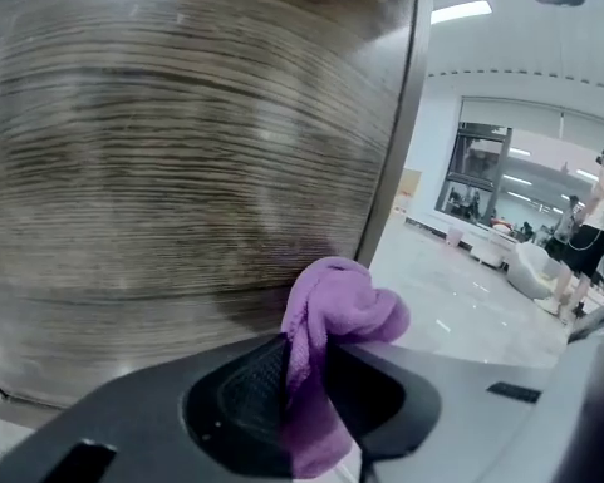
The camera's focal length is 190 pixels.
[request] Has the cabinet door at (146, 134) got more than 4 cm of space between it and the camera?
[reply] yes
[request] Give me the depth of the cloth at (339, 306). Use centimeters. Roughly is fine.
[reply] 9 cm
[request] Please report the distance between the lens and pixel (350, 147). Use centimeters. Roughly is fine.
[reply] 10 cm
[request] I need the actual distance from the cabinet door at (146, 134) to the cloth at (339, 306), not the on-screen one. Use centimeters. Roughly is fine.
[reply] 12 cm
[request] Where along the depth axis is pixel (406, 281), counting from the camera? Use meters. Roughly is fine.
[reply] 1.01 m
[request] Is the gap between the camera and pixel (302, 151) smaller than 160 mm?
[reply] yes
